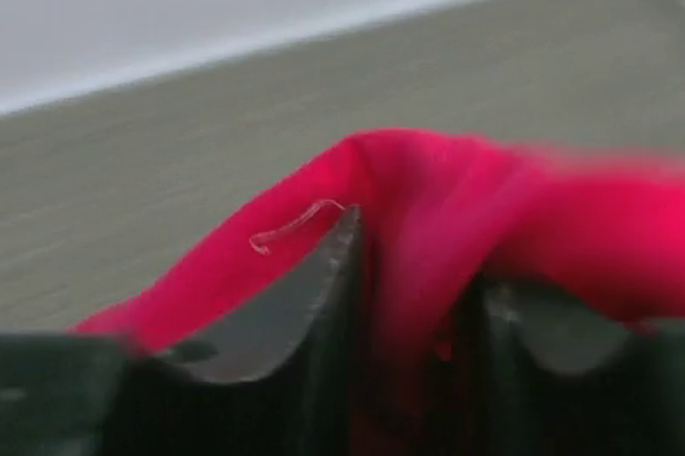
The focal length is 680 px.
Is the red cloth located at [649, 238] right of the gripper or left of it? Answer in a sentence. With the gripper as reference, the red cloth located at [649, 238] sits to the right.
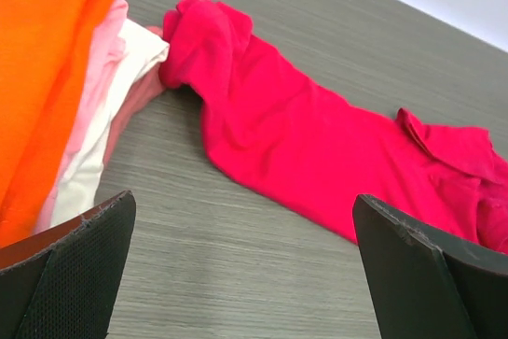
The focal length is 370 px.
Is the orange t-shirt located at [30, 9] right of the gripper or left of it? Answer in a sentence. With the gripper as reference, the orange t-shirt located at [30, 9] sits to the left.
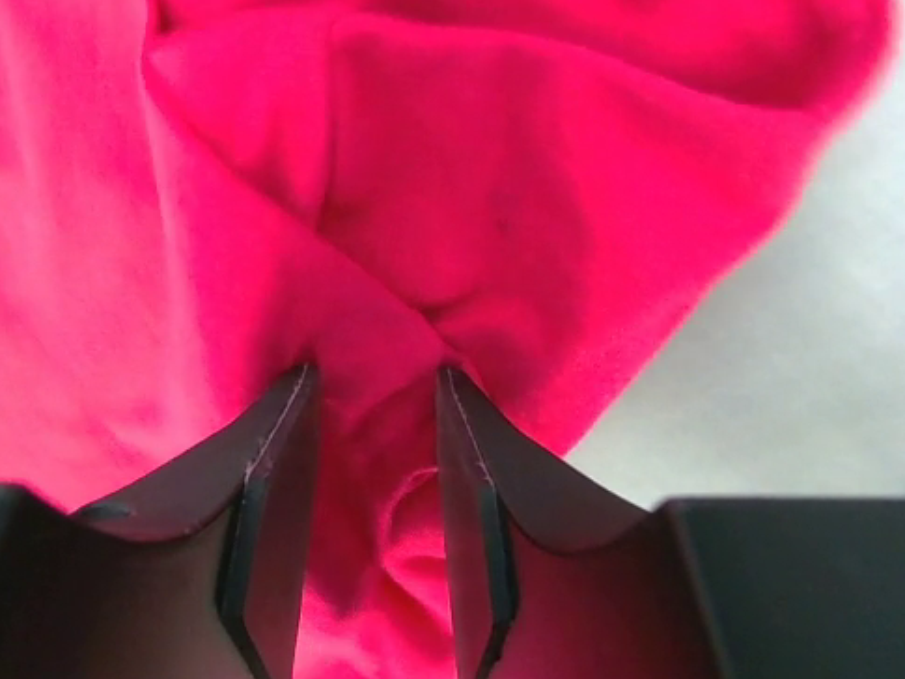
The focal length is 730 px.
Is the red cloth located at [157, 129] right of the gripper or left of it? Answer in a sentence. With the gripper as reference, the red cloth located at [157, 129] sits to the left.
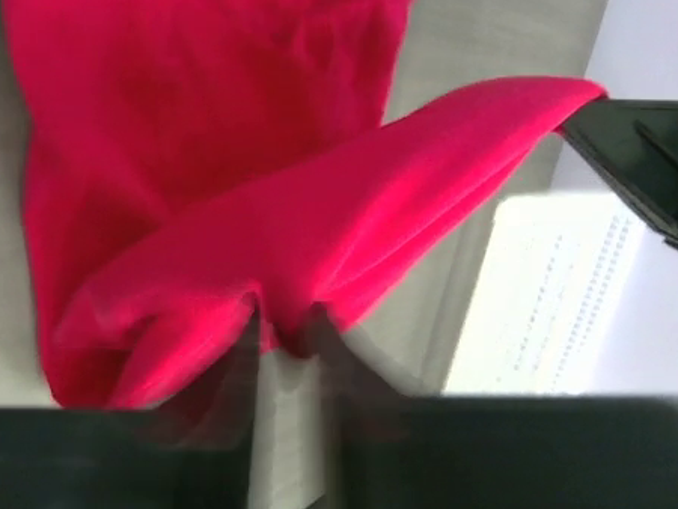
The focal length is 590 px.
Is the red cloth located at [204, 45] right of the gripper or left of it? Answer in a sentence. With the gripper as reference, the red cloth located at [204, 45] sits to the left.
